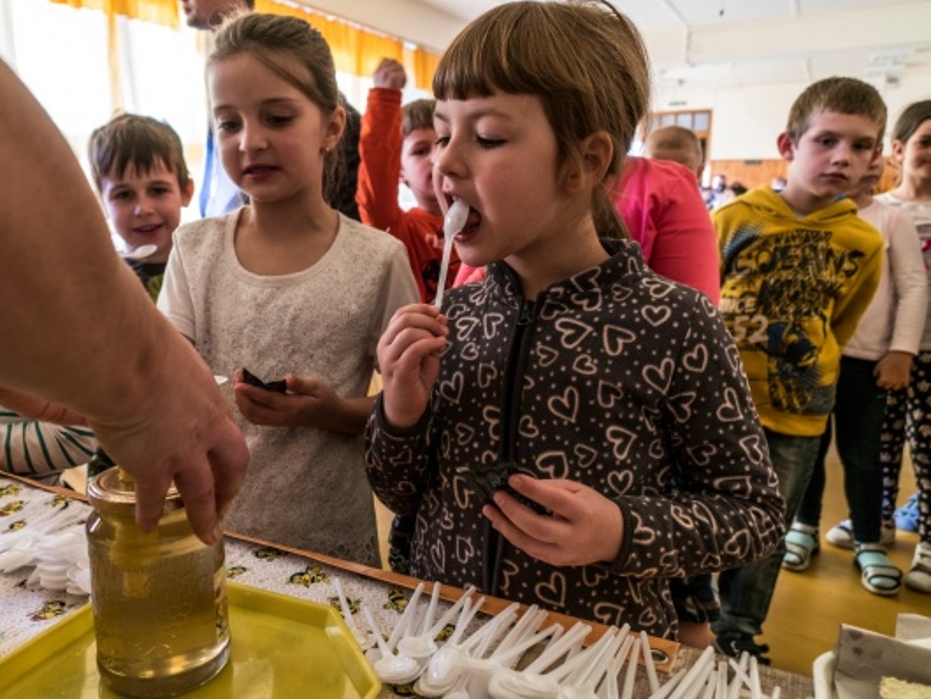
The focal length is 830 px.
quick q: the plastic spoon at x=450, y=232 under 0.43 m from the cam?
No.

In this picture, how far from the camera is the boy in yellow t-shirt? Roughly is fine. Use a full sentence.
In this image, the depth of the boy in yellow t-shirt is roughly 1.50 m.

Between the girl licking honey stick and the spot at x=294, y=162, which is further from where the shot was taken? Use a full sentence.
As for the spot at x=294, y=162 and the girl licking honey stick, the farther away is the spot at x=294, y=162.

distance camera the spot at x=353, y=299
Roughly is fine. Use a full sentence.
Measured from the camera, the spot at x=353, y=299 is 1.01 m away.

